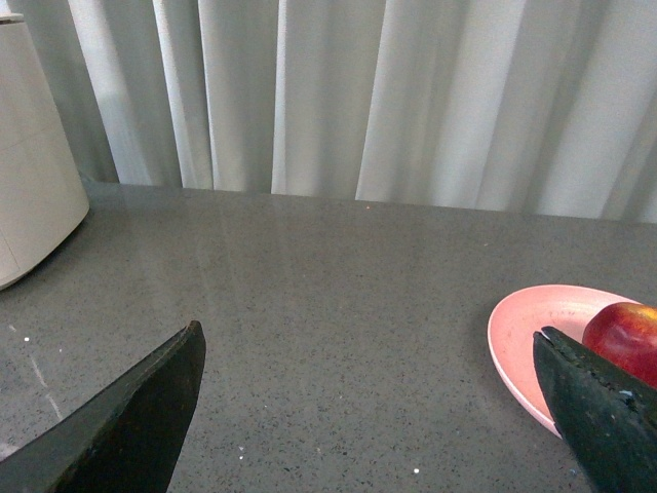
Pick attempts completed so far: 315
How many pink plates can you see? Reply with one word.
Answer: One
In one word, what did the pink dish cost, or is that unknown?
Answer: Unknown
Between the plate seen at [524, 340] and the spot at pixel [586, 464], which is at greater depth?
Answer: The plate seen at [524, 340] is further.
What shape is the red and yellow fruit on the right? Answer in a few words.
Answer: Round, roughly a sphere
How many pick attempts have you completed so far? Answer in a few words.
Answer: 315 pick attempts
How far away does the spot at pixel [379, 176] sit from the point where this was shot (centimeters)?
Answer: I'd estimate 70.9 centimeters.
